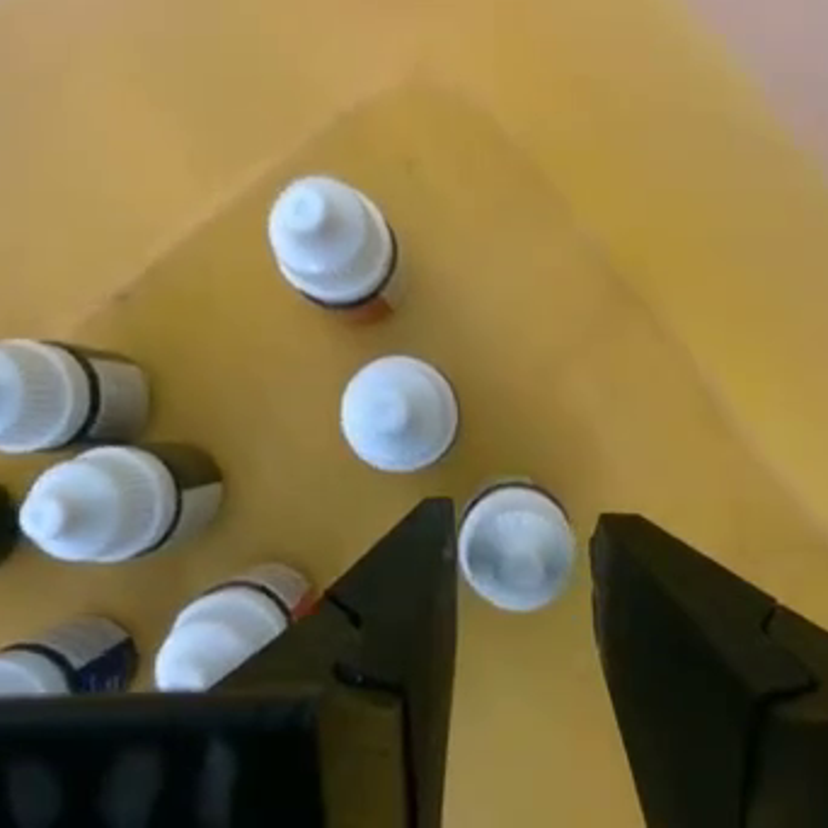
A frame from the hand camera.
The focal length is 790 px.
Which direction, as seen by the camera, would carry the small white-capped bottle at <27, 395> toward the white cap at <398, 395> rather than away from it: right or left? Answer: right
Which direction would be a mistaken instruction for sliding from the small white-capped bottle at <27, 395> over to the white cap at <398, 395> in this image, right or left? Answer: left
